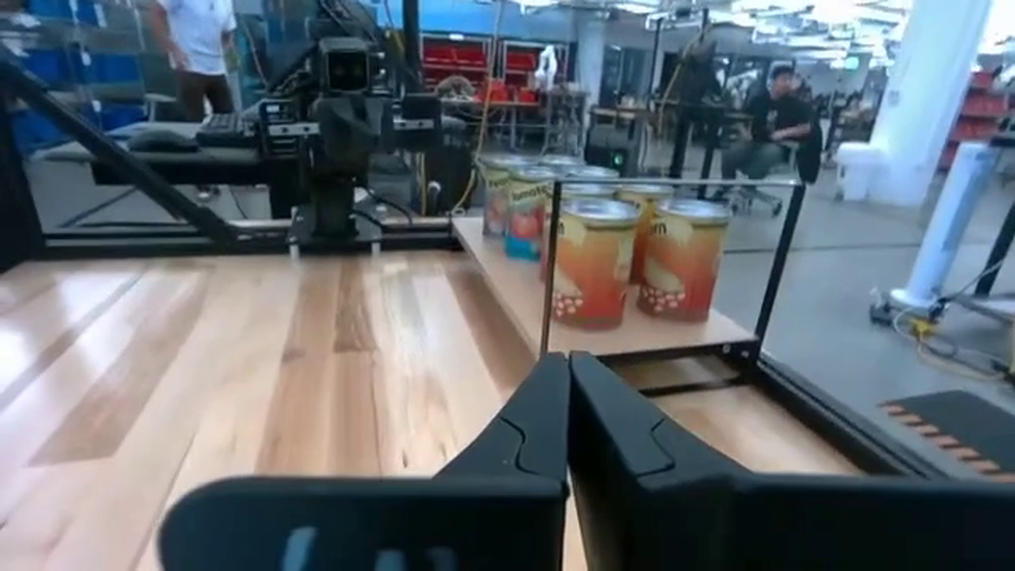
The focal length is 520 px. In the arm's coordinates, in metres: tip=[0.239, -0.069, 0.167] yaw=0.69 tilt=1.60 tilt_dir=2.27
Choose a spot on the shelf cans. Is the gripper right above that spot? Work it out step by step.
Shelf cans: pixel (595, 260)
Spot straight below the gripper: below the picture
Error right in the picture ≈ 0.058 m
Error up in the picture ≈ 0.303 m
Picture right, in the arm's axes = (cos(yaw), sin(yaw)) = (cos(0.69), sin(0.69)) = (0.771, 0.637)
Picture up, in the arm's axes = (-sin(yaw), cos(yaw)) = (-0.637, 0.771)
Move = error right × picture right + error up × picture up = 0.058 × (0.771, 0.637) + 0.303 × (-0.637, 0.771) = (-0.148, 0.271) m
Goal = tip + move = (0.239, -0.069) + (-0.148, 0.271) = (0.091, 0.202) m
Distance to move = √((-0.148)² + 0.271²) = 0.309 m
Lined up (within 0.02 m)? 0.309 ≥ 0.02, so no
